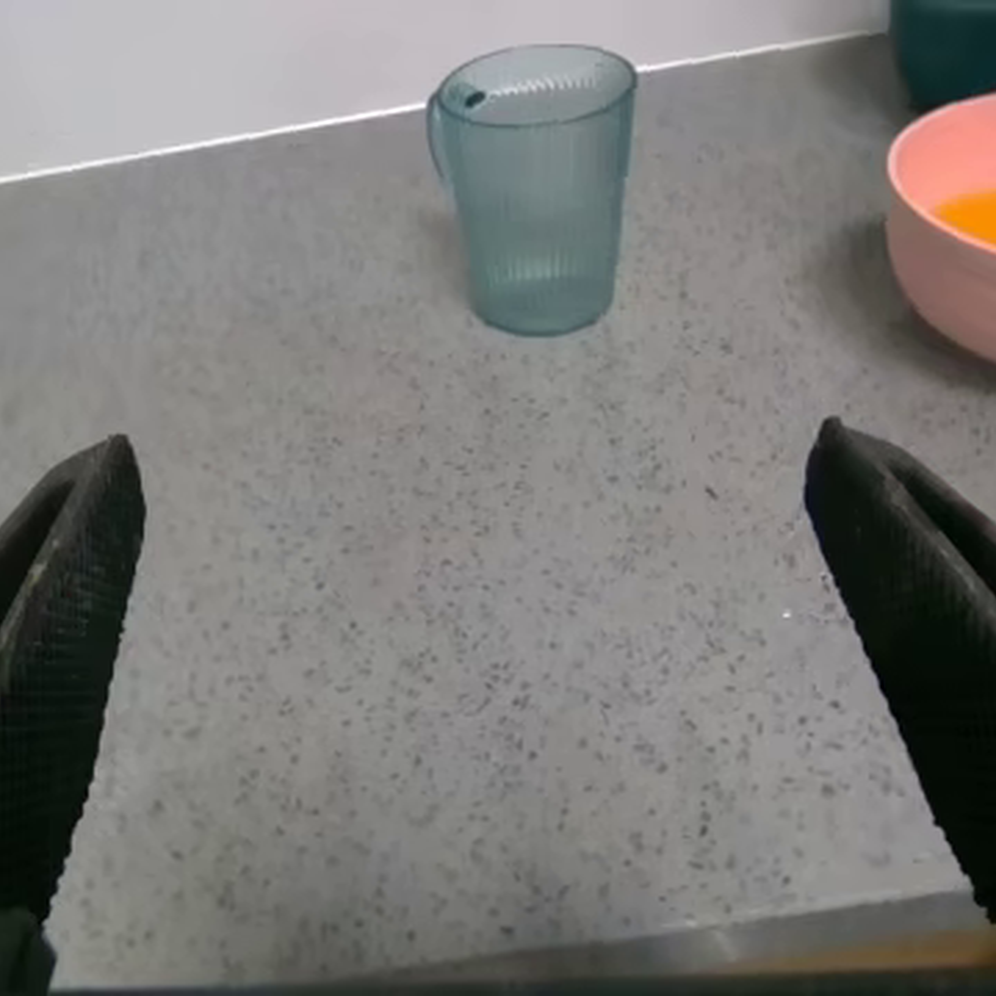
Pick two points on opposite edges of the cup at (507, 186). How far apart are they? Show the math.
Physical size ~ 7.7 cm
Edge pixels: (443, 181), (619, 196)
Size in pixels = sqrt((619 - 443)**2 + (196 - 181)**2) = 177 px
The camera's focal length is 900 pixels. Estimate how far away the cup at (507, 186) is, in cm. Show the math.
Depth = focal length * physical size / size in pixels = 900 * 7.7 / 177 = 39.2 cm
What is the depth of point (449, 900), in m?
0.257
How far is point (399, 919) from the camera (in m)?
0.255
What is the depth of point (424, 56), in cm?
60.7
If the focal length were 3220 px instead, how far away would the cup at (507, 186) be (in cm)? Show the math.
Depth = focal length * physical size / size in pixels = 3220 * 7.7 / 177 = 140.1 cm
